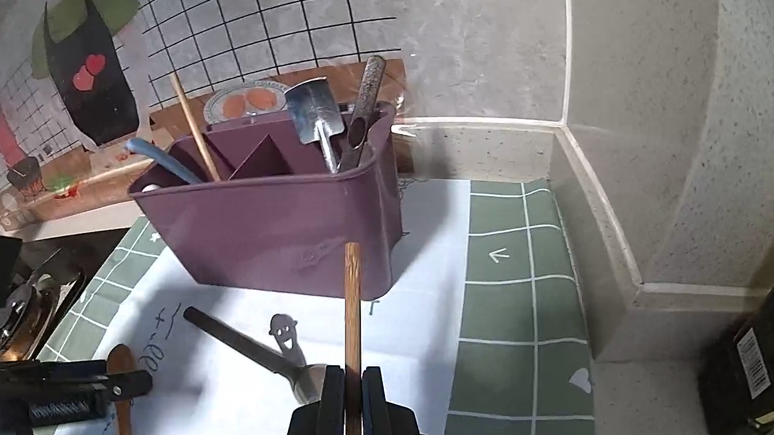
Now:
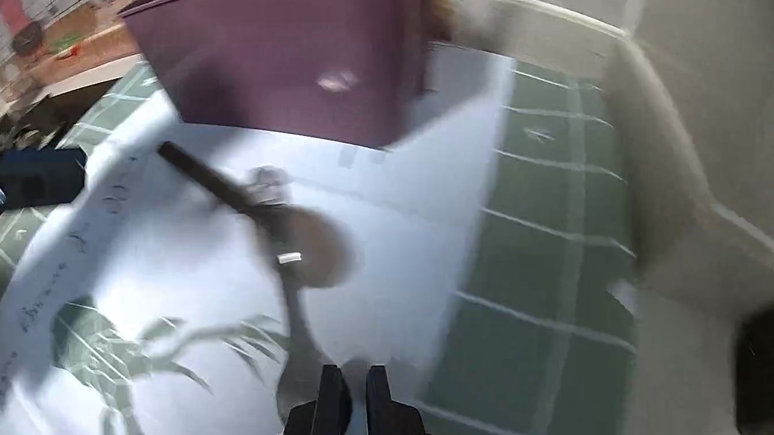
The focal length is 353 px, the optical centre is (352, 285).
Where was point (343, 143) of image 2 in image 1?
[342, 299]
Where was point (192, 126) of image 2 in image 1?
[207, 287]
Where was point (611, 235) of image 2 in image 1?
[564, 335]
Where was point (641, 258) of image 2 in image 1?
[593, 342]
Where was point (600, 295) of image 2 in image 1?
[562, 385]
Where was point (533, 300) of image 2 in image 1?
[508, 403]
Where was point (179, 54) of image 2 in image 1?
[191, 232]
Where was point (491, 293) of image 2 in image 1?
[474, 406]
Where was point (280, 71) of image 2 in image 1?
[281, 250]
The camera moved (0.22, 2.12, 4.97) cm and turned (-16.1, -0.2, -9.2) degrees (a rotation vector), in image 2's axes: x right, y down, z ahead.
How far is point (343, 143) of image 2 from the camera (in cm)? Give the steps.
Match in image 1: (342, 299)
Lens distortion: too large to triangulate
Depth by eye ≈ 19.0 cm
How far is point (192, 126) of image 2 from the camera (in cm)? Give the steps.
Match in image 1: (207, 287)
Lens distortion: too large to triangulate
Depth by eye ≈ 21.9 cm
